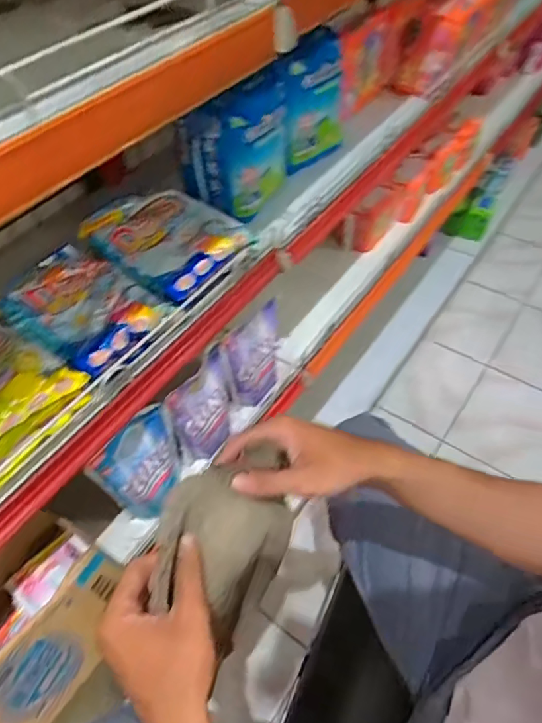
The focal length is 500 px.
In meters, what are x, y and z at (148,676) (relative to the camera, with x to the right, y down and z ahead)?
(-0.084, 0.215, 0.334)

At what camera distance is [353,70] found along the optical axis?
2.761ft

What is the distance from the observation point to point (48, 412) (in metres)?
0.520

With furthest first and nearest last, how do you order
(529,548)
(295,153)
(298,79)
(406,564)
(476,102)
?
1. (476,102)
2. (295,153)
3. (298,79)
4. (406,564)
5. (529,548)

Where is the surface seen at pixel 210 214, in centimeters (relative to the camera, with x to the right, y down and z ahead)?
(-8.5, -20.5, 69.9)

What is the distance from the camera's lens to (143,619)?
35.5 cm

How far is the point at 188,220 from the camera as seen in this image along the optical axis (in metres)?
0.685

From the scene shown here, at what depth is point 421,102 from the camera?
1049mm

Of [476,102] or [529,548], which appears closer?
[529,548]

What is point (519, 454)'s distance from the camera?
4.516 feet

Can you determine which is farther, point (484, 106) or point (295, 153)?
point (484, 106)

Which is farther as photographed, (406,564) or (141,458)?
(141,458)

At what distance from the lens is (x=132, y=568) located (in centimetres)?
37.8

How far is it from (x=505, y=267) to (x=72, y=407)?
1.718 m

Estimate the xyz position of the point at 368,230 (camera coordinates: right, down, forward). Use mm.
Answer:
(210, -284, 1093)

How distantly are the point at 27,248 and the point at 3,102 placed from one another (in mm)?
498

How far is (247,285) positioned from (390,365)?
3.776ft

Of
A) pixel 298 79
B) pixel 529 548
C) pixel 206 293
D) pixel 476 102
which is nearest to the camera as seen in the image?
pixel 529 548

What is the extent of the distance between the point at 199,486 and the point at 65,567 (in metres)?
0.326

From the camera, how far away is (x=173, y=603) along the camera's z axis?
0.359 meters

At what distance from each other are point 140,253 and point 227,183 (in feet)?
0.553

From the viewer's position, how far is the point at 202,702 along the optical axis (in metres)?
0.326

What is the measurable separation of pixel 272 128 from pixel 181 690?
651 millimetres
